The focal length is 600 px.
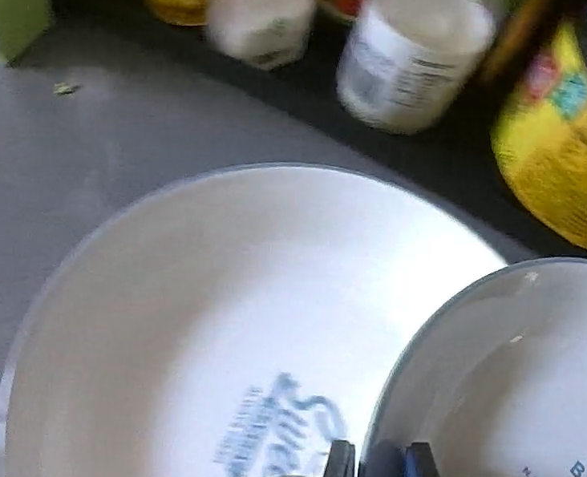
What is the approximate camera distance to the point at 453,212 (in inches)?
11.08

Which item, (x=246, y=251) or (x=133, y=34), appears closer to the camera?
(x=246, y=251)

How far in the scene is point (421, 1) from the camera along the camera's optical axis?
9.04 inches

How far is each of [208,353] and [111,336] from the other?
0.127 ft

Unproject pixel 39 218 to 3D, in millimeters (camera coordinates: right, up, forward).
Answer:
(-114, 11, 251)

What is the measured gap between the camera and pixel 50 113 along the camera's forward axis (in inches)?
10.76

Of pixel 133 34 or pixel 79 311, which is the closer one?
pixel 79 311

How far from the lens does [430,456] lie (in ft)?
0.43

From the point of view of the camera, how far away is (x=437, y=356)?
6.48 inches

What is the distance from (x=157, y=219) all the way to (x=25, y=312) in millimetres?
74

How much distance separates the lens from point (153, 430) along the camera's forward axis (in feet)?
0.70

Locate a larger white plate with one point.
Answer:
[197, 325]

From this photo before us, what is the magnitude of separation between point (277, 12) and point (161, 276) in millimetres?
126

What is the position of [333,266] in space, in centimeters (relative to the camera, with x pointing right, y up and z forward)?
(1.6, -1.1, 24.3)

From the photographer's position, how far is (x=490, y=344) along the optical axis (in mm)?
179

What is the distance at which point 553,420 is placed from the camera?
176mm

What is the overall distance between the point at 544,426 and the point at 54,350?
0.558ft

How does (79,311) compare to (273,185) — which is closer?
(79,311)
